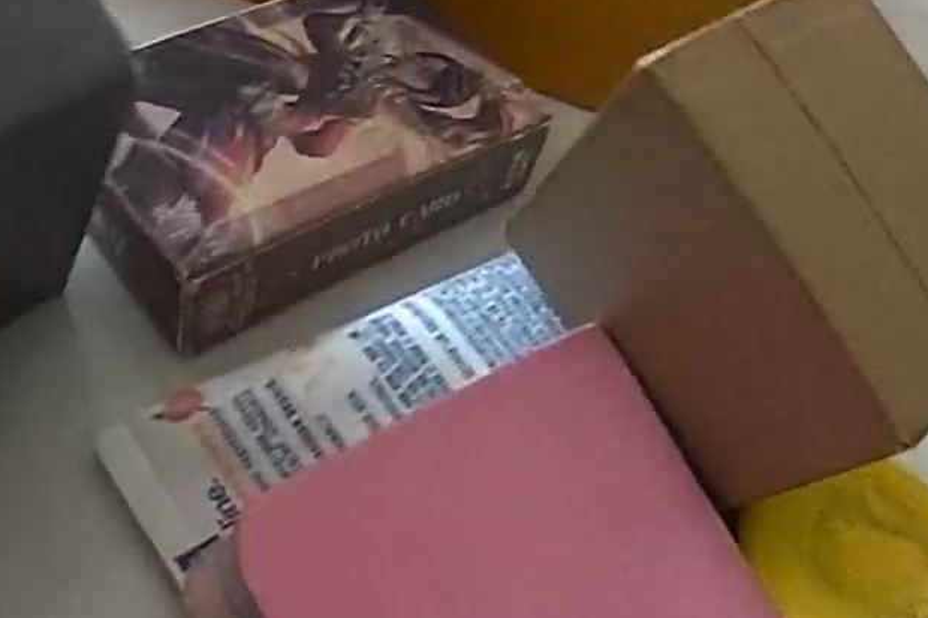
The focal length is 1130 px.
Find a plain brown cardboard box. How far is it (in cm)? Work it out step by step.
Position in the image: (774, 222)
Opposite edges: (647, 59), (913, 441)
Size in pixels = sqrt((913 - 647)^2 + (441 - 59)^2) = 465 px
Physical size ≈ 5.8 cm
Distance from the camera = focal length * physical size / size in pixels = 1130 * 5.8 / 465 = 14.1 cm
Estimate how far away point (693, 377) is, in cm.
16.2
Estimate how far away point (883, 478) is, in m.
0.20
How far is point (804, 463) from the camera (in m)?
0.15
